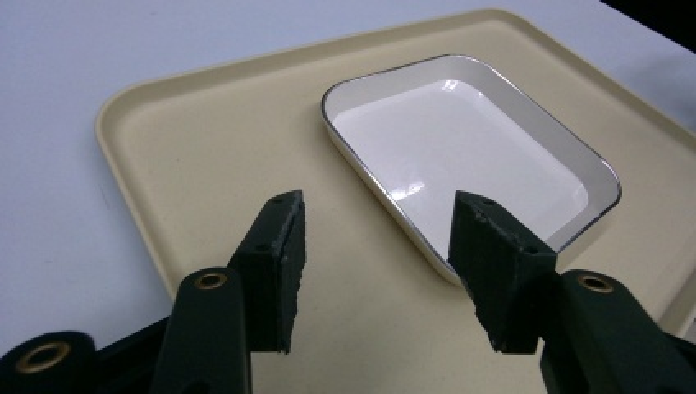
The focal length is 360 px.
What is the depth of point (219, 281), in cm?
6.9
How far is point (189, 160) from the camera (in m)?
0.195
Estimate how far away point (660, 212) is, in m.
0.244
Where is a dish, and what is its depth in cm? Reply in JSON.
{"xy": [468, 155], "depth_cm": 24.0}
